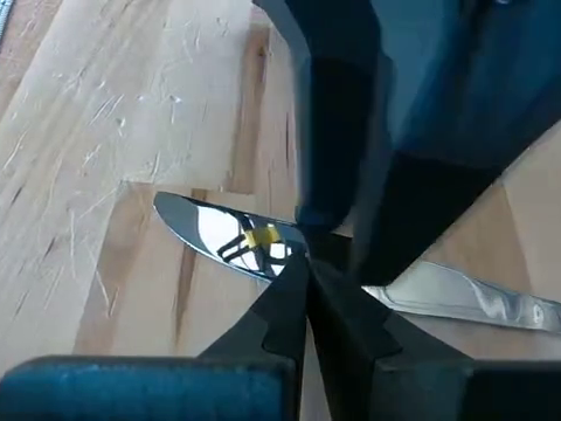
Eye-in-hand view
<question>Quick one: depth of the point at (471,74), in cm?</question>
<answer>6.3 cm</answer>
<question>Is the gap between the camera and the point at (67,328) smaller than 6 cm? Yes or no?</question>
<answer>No</answer>
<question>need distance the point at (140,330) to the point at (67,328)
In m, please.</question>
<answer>0.019 m</answer>
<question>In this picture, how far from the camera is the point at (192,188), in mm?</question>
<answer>121 mm</answer>
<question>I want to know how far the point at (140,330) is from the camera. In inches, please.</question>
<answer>3.9 in</answer>
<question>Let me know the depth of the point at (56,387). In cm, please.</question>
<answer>3.4 cm</answer>
